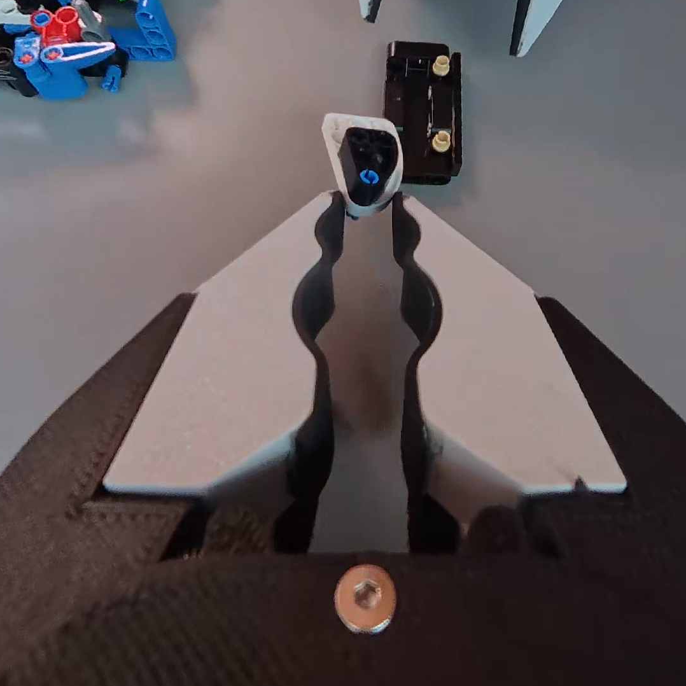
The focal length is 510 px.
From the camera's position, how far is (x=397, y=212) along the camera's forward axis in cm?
12.0

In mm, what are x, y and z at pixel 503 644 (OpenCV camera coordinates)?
(15, 26, 53)

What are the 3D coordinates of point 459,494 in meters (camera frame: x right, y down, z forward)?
(0.016, 0.019, 0.074)

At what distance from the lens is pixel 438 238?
0.355 feet

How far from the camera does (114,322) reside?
162 mm

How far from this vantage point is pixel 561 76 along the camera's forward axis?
17.6 centimetres

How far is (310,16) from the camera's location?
0.183 m

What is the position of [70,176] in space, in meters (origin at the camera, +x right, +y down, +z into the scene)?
(-0.091, -0.059, 0.172)

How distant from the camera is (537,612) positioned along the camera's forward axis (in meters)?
0.054

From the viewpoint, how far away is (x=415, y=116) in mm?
167

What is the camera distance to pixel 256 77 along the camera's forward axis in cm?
17.8

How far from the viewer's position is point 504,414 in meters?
0.075
